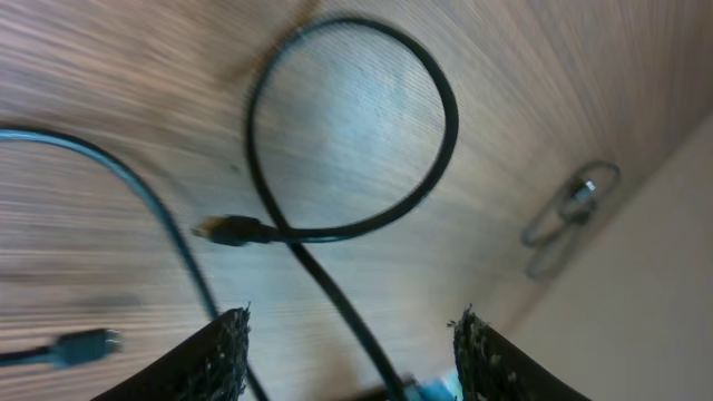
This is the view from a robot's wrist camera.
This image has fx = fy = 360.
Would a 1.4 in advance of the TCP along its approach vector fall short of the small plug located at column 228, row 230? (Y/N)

Y

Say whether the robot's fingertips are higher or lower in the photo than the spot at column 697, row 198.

lower

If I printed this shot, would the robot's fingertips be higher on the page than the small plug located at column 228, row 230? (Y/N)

N

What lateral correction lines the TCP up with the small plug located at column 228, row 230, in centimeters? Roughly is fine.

left: 6 cm

